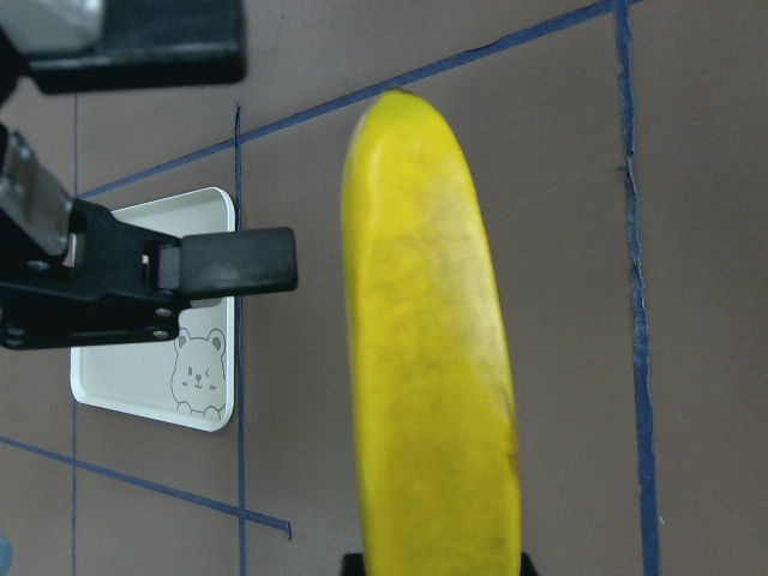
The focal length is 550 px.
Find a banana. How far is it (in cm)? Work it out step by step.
Position in the image: (436, 438)
Endpoints: (351, 339), (504, 330)
Size in pixels = √((504 - 351)² + (339 - 330)²) = 153 px
Actual size ≈ 3.0 cm
Depth = focal length · actual size / size in pixels = 550 · 3.0 / 153 = 10.8 cm
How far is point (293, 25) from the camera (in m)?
0.553
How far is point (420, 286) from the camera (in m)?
0.107
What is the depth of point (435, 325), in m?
0.106
